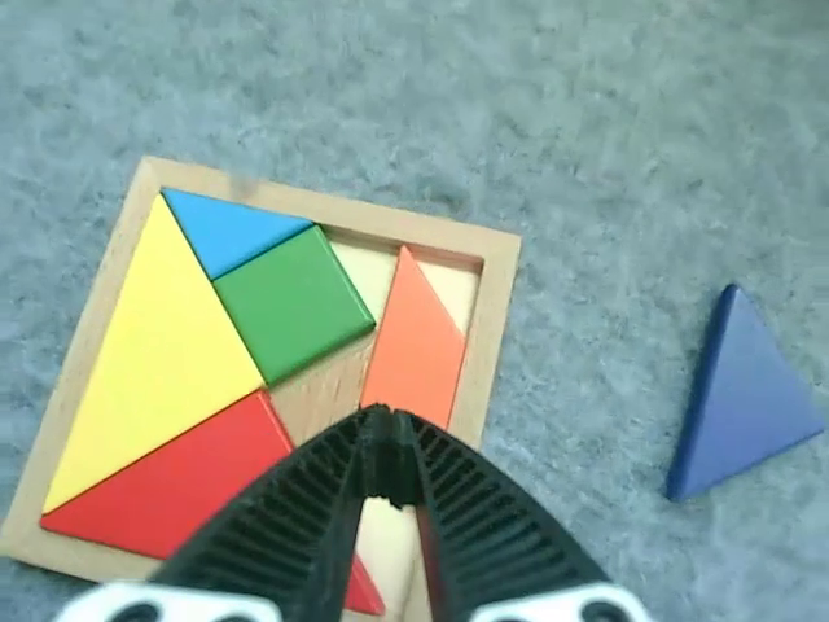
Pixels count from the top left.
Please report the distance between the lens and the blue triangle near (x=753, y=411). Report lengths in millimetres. 163
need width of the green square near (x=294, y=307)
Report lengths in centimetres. 3.4
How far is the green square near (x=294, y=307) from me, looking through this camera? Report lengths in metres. 0.168
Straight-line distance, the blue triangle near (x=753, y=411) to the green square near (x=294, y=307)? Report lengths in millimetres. 132
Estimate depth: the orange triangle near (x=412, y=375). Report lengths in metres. 0.165
